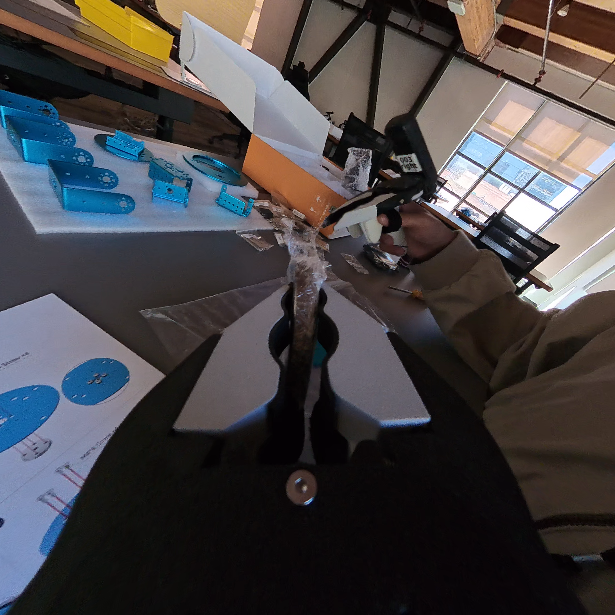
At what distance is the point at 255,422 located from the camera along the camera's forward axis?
0.067m

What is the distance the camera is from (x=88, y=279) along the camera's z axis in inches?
9.04

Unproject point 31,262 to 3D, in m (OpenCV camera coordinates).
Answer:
(-0.231, -0.037, 0.216)

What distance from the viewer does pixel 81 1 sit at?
1031 mm

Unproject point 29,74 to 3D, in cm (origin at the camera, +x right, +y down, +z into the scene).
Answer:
(-129.9, -108.8, 120.6)

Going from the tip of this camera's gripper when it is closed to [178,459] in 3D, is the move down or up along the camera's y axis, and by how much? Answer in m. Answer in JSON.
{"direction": "down", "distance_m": 0.048}

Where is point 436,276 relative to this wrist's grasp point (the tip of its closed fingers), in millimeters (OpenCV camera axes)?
(212, -37, 273)

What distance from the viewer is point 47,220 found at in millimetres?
250

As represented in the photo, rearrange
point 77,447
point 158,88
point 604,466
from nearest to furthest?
point 77,447, point 604,466, point 158,88

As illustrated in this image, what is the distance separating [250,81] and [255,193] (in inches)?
9.36

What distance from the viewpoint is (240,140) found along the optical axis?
3.281m

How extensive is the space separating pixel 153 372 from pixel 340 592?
0.202m

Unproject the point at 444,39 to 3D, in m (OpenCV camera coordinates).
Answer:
(2.549, -4.988, 4.803)

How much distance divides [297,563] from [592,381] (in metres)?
0.354

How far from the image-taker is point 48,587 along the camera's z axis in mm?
41

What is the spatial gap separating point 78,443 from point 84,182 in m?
0.306

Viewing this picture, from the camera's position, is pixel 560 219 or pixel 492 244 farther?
pixel 560 219

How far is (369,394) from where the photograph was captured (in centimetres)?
7.3

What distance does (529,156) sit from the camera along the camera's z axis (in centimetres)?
478.7

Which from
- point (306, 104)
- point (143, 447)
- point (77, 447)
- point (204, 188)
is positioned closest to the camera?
point (143, 447)

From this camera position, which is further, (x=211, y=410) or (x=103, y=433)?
(x=103, y=433)

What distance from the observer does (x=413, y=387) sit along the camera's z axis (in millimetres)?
75

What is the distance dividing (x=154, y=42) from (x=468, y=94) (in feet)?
20.078

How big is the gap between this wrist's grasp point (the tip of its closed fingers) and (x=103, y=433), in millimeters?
156

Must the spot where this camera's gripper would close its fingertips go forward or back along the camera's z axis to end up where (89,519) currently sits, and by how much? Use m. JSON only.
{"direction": "back", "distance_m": 0.104}

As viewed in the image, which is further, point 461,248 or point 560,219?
point 560,219

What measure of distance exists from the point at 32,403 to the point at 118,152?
1.330ft
